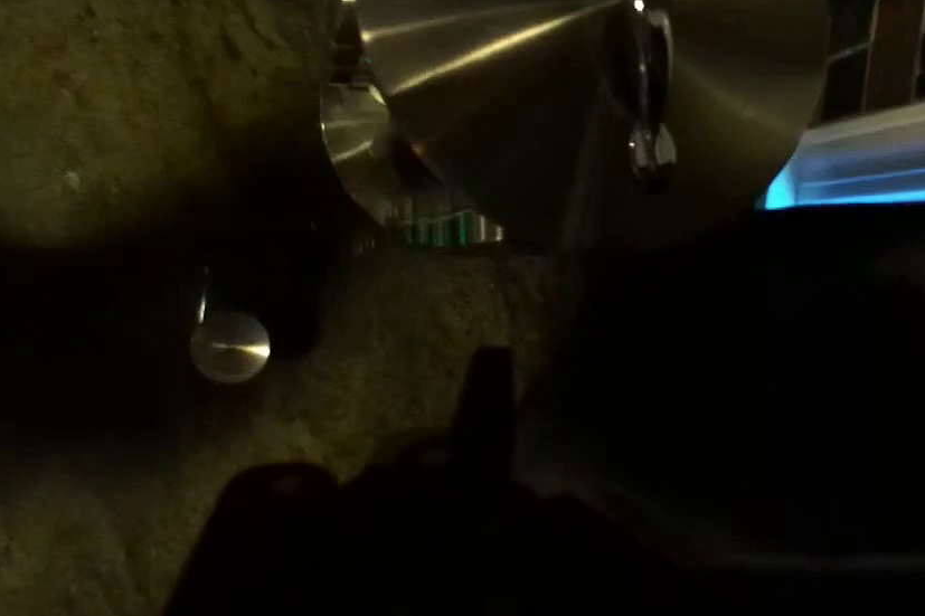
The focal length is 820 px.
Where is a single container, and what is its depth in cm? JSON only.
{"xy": [230, 346], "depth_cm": 49.0}
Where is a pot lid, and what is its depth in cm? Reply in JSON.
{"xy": [525, 79], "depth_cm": 29.0}
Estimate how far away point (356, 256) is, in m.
0.61
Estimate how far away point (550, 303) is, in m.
0.66
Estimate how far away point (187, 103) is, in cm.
56.3
